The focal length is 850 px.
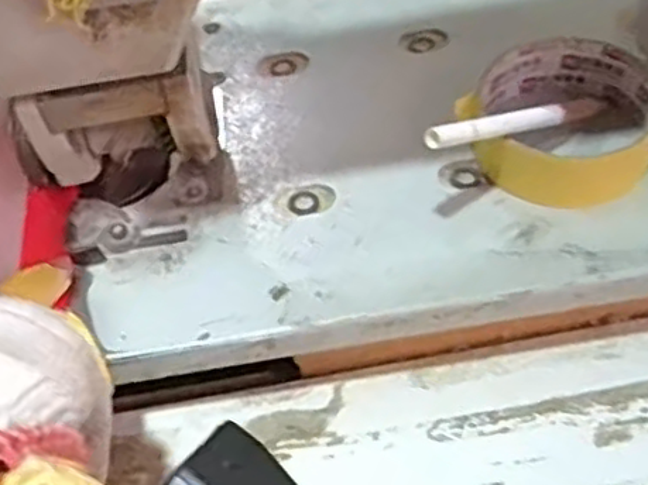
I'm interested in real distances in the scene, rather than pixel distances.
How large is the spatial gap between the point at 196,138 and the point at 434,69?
0.148 m

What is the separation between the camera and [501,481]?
0.353m

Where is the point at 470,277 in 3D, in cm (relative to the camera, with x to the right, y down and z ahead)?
(6.1, 1.4, 35.5)

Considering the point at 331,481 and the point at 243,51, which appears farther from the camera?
the point at 243,51

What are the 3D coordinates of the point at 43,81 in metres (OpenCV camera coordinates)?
(-0.104, -0.060, 0.316)

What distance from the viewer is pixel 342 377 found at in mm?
389

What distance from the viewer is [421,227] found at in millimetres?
374

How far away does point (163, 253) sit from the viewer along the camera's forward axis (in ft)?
1.236

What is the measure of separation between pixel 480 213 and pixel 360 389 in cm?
9.6

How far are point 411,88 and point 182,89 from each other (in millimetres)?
143

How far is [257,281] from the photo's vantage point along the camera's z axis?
36.3 centimetres

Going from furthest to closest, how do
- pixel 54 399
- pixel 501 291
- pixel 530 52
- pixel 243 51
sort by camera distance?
1. pixel 243 51
2. pixel 530 52
3. pixel 501 291
4. pixel 54 399

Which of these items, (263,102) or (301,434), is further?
(263,102)

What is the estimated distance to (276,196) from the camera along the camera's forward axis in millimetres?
395

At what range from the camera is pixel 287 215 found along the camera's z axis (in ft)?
1.270

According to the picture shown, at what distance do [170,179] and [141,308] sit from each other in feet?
0.241

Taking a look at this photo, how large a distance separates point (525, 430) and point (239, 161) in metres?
0.180

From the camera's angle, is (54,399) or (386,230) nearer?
(54,399)

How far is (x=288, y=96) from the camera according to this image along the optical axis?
1.454ft

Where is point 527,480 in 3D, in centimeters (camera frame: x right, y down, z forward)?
(8.4, 9.8, 35.2)

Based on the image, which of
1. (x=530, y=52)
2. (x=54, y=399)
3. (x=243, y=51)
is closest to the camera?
(x=54, y=399)

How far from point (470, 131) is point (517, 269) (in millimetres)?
62

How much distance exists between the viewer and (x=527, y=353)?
0.391 m
